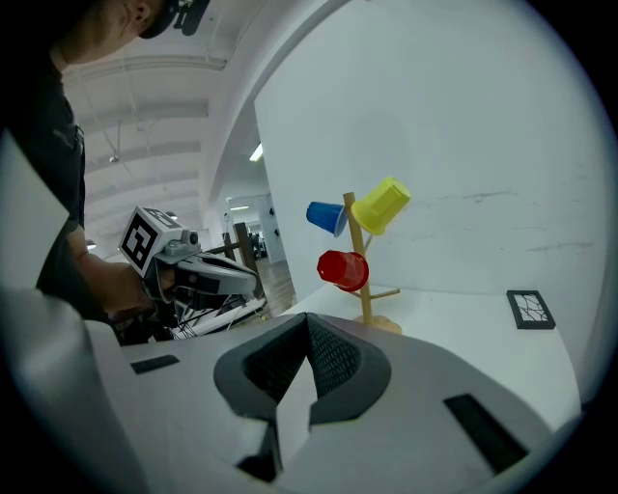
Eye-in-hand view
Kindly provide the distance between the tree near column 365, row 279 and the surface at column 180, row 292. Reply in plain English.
A straight line from the tree near column 365, row 279 to the surface at column 180, row 292 would be 11.6 inches long.

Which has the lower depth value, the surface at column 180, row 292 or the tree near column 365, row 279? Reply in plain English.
In the comparison between the surface at column 180, row 292 and the tree near column 365, row 279, the closer to the camera is the surface at column 180, row 292.

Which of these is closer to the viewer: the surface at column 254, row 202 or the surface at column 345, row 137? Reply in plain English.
Between the surface at column 254, row 202 and the surface at column 345, row 137, the lens is nearest to the surface at column 345, row 137.

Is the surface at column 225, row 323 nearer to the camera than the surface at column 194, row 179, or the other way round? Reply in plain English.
Looking at the surface at column 194, row 179 and the surface at column 225, row 323, what sits nearer the lens is the surface at column 225, row 323.

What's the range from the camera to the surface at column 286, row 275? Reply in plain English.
The z-distance from the camera to the surface at column 286, row 275 is 134.9 inches.

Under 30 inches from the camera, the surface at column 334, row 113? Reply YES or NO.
YES.

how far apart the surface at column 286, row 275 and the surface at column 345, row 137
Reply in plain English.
As the crow flies, the surface at column 286, row 275 to the surface at column 345, row 137 is 127.5 inches.

